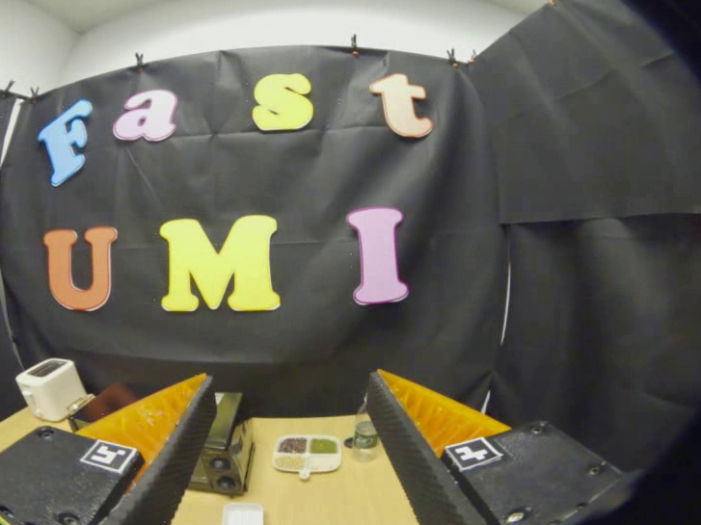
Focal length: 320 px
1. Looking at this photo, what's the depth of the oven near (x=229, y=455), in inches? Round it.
15 in
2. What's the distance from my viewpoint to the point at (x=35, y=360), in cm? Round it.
64 cm
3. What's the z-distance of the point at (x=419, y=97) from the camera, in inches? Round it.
35 in
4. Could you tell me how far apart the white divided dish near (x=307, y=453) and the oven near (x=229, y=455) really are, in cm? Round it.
24 cm
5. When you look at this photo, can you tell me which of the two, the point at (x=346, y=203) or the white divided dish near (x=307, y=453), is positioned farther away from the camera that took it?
the point at (x=346, y=203)
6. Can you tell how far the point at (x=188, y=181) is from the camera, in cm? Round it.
76 cm
